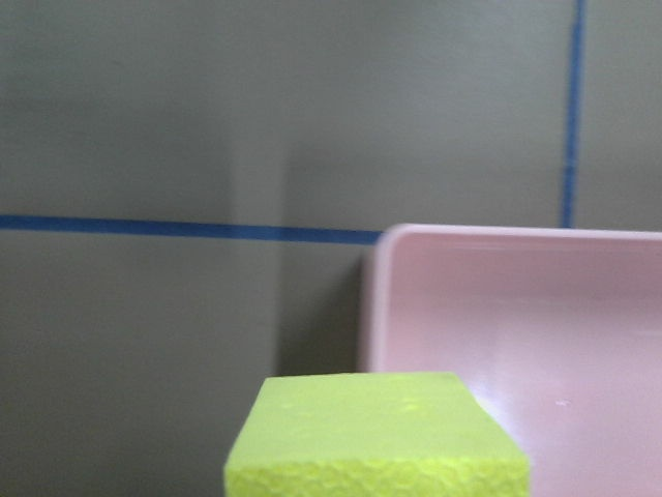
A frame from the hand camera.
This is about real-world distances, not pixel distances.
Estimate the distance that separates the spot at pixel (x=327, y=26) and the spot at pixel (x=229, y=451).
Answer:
~30.4 centimetres.
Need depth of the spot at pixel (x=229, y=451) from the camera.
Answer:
~33.5 centimetres.
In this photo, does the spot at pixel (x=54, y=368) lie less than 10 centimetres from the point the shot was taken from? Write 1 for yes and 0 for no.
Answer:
0
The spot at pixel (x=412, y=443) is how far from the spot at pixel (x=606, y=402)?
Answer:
~32.7 centimetres.
